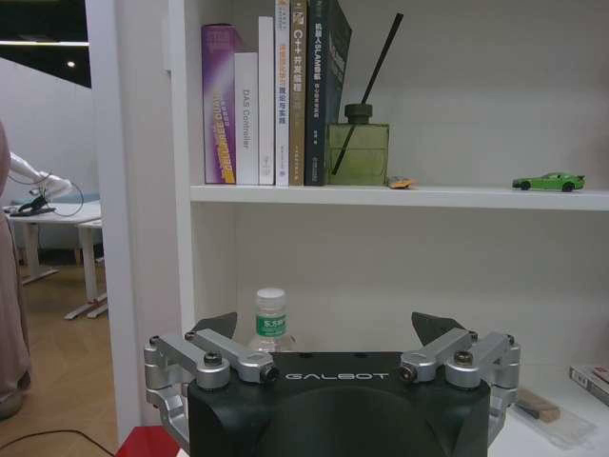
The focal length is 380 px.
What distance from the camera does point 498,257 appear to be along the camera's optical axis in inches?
27.47

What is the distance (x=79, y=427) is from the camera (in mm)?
1632

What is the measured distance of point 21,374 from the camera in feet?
5.60

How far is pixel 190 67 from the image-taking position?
0.45m

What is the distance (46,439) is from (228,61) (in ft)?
5.96

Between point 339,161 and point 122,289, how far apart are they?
50.4cm

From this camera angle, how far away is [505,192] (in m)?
0.46

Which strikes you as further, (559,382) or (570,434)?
(559,382)

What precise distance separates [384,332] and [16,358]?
1.75m

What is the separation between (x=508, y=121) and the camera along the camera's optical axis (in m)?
0.65

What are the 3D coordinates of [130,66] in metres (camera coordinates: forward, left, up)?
(0.674, 0.316, 0.303)

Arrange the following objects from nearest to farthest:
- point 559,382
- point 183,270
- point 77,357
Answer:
point 183,270 → point 559,382 → point 77,357

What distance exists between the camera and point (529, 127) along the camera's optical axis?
0.65 meters

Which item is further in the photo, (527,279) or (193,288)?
(527,279)

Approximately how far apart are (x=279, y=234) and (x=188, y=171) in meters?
0.28

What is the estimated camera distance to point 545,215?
680 millimetres

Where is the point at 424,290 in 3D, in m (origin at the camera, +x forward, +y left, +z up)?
(0.715, -0.226, -0.108)

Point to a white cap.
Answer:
(271, 296)
